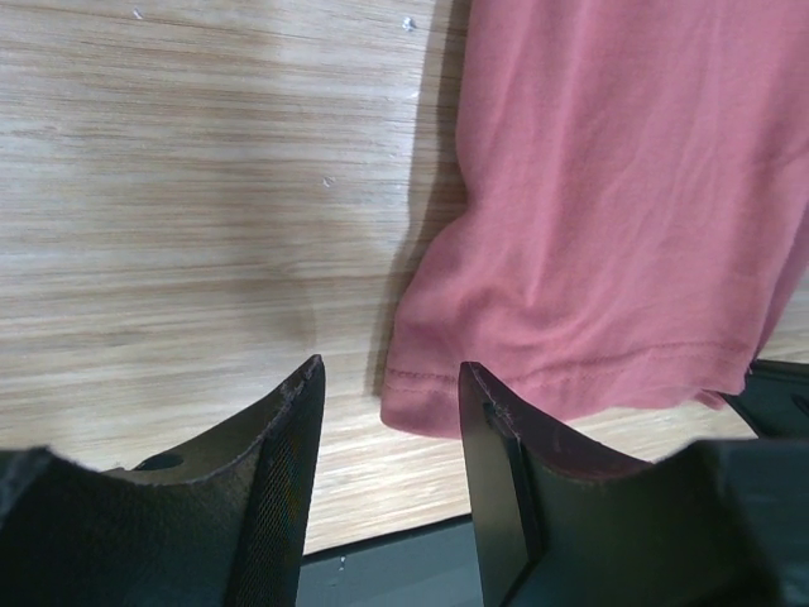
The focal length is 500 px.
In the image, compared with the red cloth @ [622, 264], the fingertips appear lower.
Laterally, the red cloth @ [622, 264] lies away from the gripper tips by 8cm to the right.
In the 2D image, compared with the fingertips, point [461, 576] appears lower.
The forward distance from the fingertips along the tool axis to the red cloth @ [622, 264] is 4cm.
